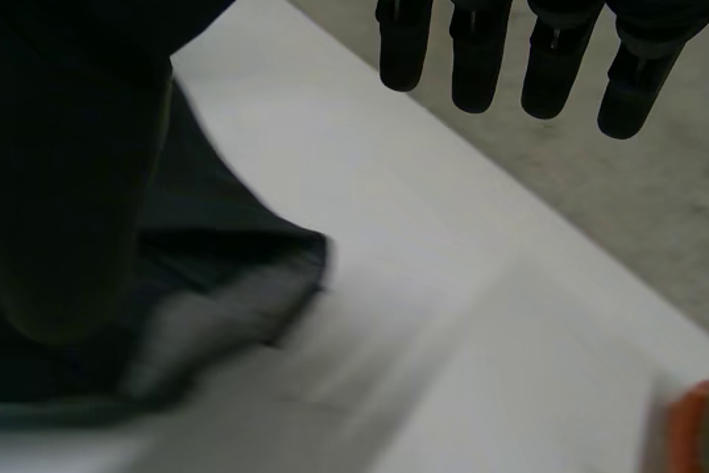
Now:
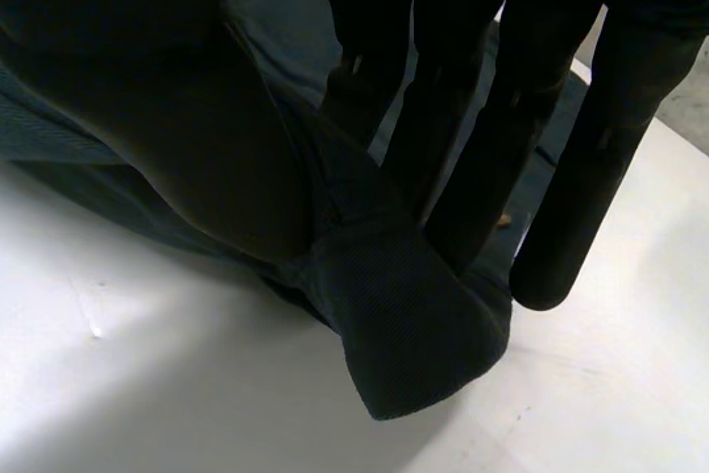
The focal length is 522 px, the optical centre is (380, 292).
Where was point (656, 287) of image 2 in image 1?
[470, 342]
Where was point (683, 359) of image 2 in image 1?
[480, 400]
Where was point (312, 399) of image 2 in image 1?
[170, 467]
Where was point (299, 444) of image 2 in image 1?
out of view
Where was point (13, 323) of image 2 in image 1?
out of view
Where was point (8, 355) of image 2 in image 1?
out of view
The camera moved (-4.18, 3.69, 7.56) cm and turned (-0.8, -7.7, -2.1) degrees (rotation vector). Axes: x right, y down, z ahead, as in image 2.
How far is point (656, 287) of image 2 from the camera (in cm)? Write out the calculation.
In image 1: (470, 342)
Lens distortion: small
With the camera's turn undone = (470, 342) rotated by (0.8, 7.7, 2.1) degrees = (542, 341)
Disparity in x = 542 − 656 = -114 px
Pixels from centre = 542 − 380 = 162 px
Depth = (focal length × move right − pixels from centre × move ahead) ÷ disparity = (522 × (-4.18) − 162 × 7.56) ÷ (-114) = (-2181.96 − 1224.72) ÷ (-114) = -3406.68 ÷ (-114) = 29.9 cm
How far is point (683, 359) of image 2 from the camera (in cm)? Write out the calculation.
In image 1: (480, 400)
Lens distortion: small
With the camera's turn undone = (480, 400) rotated by (0.8, 7.7, 2.1) degrees = (551, 401)
Disparity in x = 551 − 683 = -132 px
Pixels from centre = 551 − 380 = 171 px
Depth = (focal length × move right − pixels from centre × move ahead) ÷ disparity = (522 × (-4.18) − 171 × 7.56) ÷ (-132) = (-2181.96 − 1292.76) ÷ (-132) = -3474.72 ÷ (-132) = 26.3 cm
